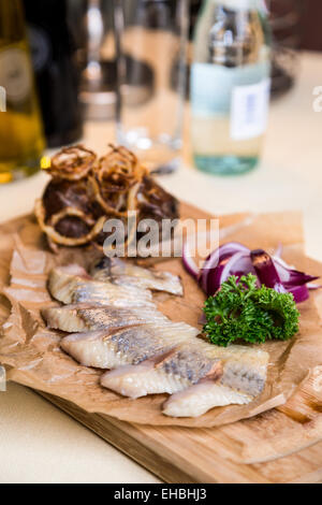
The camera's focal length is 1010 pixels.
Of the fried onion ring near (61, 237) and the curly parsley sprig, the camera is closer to the curly parsley sprig.
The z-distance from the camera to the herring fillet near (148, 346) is 56.5 cm.
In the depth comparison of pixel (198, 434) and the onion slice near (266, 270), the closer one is pixel (198, 434).
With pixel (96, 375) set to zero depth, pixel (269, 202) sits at 25.7 cm.
